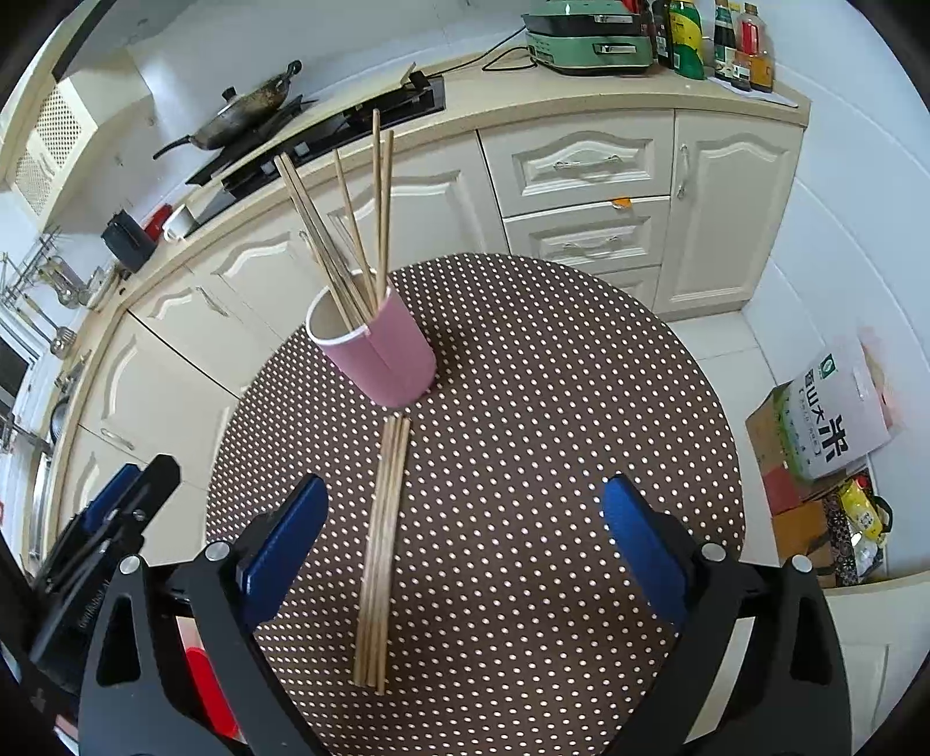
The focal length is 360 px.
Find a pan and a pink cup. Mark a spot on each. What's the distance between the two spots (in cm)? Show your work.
Pan: at (243, 111), depth ≈ 56.4 cm
Pink cup: at (389, 358), depth ≈ 28.7 cm
Difference across the image ≈ 79.9 cm
Depth difference = 56.4 − 28.7 = 27.7 cm
Distance = √(difference across the image² + depth difference²) = √(79.9² + 27.7²) = 84.6 cm
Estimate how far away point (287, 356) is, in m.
0.43
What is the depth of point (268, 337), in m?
1.01
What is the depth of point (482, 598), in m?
0.23
